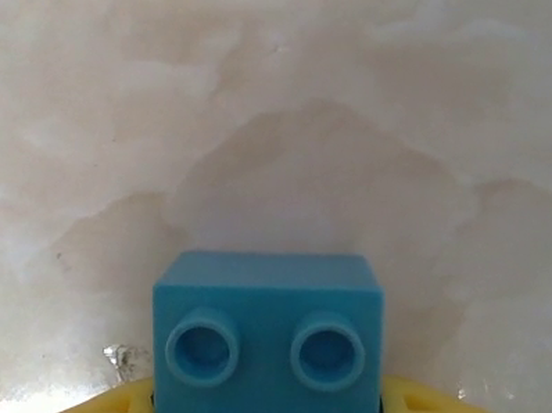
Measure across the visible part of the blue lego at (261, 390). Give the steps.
Real size ≈ 3.1 cm
Edge pixels: (156, 390), (379, 390)
Apparent size = 379 - 156 = 223 px
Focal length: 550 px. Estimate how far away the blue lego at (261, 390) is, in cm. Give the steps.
Depth = focal length · real size / apparent size = 550 · 3.1 / 223 = 7.6 cm
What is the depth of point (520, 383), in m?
0.093
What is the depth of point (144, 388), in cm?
8.5
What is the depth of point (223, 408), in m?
0.074
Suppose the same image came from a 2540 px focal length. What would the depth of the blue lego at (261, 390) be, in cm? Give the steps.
Depth = focal length · real size / apparent size = 2540 · 3.1 / 223 = 35.3 cm
